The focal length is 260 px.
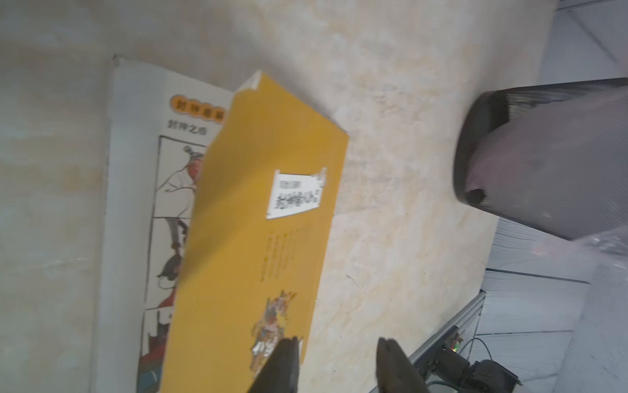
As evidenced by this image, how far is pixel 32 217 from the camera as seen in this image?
0.127m

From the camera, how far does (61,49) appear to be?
120 mm

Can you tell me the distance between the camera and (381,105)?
0.262 metres

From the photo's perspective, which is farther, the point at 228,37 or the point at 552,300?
the point at 552,300

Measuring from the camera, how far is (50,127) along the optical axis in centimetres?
12.3

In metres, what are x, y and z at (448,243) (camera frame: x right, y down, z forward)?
(0.262, 0.086, 0.482)

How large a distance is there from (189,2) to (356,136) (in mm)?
160

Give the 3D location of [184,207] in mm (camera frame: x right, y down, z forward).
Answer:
(-82, 7, 167)

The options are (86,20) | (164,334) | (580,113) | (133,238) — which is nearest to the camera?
(86,20)

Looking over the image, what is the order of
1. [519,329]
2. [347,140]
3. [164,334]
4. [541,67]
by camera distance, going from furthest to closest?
[519,329] → [541,67] → [347,140] → [164,334]

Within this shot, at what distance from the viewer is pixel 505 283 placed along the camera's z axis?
0.702 m

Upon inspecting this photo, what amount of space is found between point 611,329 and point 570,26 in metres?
0.670

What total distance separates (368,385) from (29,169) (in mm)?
460

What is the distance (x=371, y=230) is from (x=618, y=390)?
0.804 m

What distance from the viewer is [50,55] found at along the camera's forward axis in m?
0.118

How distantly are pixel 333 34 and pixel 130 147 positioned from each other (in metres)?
0.163

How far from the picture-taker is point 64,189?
0.131 m

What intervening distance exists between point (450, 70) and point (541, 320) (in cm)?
73.3

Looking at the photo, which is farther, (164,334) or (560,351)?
(560,351)

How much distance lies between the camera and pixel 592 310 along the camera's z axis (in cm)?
59.5

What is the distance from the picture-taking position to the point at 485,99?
0.404m

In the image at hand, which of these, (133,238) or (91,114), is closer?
(91,114)

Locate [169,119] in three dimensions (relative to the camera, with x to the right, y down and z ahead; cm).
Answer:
(-8.2, -4.1, 15.0)
